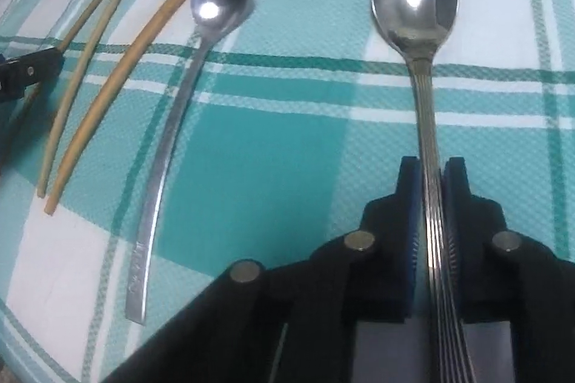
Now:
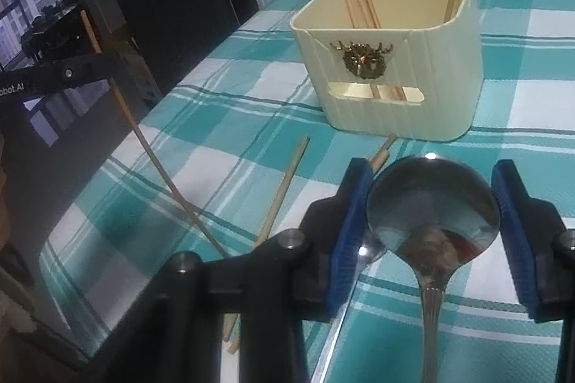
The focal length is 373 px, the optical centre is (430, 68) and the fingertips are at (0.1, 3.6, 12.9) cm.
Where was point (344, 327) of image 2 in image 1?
[177, 134]
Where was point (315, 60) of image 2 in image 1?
out of view
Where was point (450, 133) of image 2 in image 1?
out of view
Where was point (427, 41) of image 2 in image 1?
out of view
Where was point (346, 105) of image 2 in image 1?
out of view
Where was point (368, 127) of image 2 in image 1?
out of view
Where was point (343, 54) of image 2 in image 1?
out of view
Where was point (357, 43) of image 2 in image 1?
out of view
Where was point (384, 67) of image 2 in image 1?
out of view
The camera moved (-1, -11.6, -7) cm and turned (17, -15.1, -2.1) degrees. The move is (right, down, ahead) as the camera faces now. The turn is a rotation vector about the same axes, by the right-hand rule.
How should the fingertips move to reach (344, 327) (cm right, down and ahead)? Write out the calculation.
In image 1: (177, 134)
Lens distortion: too large to triangulate
Estimated depth: about 21.2 cm
Right of the camera: about -6.1 cm
Down from the camera: about 18.2 cm
Offset = (right, down, depth) - fingertips = (-6.1, 18.2, 21.2) - (0.1, 3.6, 12.9) = (-6.2, 14.6, 8.3) cm
Would the fingertips close on that exact spot? no
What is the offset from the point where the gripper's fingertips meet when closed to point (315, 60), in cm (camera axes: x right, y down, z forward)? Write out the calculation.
In image 1: out of view, so can't triangulate
Estimated depth: about 33.4 cm
Right of the camera: about -10.6 cm
Down from the camera: about -0.7 cm
Offset = (right, down, depth) - fingertips = (-10.6, -0.7, 33.4) - (0.1, 3.6, 12.9) = (-10.7, -4.3, 20.5) cm
Would the fingertips close on that exact spot? no
